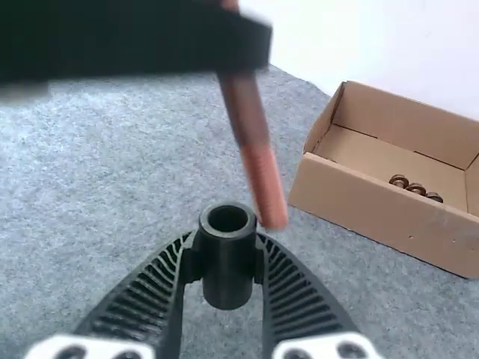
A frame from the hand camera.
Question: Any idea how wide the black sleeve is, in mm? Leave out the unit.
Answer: 24

